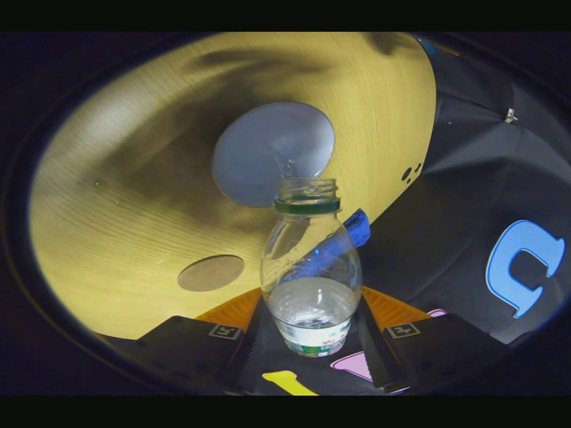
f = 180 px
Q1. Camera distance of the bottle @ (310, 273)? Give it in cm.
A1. 9.2 centimeters

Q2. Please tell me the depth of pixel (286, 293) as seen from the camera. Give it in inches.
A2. 3.8 inches

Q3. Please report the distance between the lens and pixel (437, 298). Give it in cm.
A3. 25.0 centimeters

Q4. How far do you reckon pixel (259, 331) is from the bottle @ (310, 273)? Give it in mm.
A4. 55 millimeters

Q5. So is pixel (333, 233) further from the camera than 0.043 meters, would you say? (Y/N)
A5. Y

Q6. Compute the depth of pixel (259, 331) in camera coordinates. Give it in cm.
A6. 8.6 centimeters

